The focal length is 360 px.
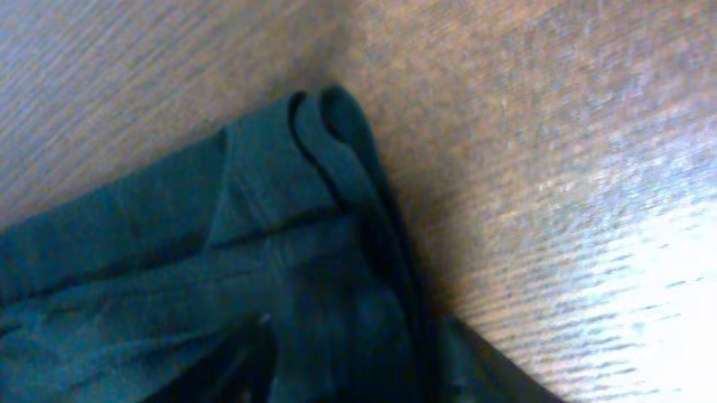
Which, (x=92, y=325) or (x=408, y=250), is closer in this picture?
(x=408, y=250)

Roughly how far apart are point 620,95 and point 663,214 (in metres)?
0.027

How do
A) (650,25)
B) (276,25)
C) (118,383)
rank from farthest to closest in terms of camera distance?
(118,383) → (276,25) → (650,25)

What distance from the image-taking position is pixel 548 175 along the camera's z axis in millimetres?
84

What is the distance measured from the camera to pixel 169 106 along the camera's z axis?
12.0cm

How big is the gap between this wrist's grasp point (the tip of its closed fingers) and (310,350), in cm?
1.4

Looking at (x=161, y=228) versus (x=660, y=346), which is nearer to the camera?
(x=660, y=346)

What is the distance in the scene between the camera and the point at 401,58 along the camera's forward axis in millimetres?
92

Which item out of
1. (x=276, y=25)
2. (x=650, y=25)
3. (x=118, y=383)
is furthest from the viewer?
(x=118, y=383)

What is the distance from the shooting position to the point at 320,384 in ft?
0.323

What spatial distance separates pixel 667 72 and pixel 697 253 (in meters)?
0.039

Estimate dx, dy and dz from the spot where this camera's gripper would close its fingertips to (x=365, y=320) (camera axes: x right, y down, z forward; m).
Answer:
(0.003, -0.003, 0.000)

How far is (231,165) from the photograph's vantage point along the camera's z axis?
0.105 meters

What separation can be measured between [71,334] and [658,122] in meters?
0.187

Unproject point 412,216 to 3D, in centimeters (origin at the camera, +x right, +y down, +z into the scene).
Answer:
(1.5, 0.4, 9.6)

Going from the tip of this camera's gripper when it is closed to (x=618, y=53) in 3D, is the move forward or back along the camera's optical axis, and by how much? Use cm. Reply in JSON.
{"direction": "back", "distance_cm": 1.9}

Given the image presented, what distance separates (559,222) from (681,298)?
0.029 meters

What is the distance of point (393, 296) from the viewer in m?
0.093

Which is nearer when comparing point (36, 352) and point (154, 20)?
point (154, 20)

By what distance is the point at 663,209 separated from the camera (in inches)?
3.04

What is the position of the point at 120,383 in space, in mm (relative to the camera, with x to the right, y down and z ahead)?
(-81, 63, 125)

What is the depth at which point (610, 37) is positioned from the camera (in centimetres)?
7.6

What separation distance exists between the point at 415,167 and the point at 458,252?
2.5 centimetres

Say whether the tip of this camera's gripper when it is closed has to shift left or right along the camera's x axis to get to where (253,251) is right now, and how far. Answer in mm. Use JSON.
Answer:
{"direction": "left", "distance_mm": 29}

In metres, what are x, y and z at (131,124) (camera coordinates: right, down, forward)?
(-0.079, -0.027, 0.127)

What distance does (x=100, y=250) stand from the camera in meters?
0.130

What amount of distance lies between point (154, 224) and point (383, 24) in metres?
0.095
